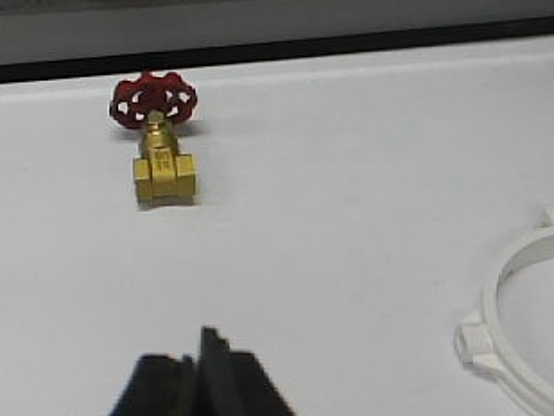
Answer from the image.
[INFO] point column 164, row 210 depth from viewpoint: 49.2 centimetres
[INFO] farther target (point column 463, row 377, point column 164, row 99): point column 164, row 99
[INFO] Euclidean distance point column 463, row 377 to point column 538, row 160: 16.4 centimetres
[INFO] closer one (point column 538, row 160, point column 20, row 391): point column 20, row 391
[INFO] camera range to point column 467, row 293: 46.4 centimetres
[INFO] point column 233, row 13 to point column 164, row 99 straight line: 9.4 centimetres
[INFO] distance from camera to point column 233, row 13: 57.0 centimetres
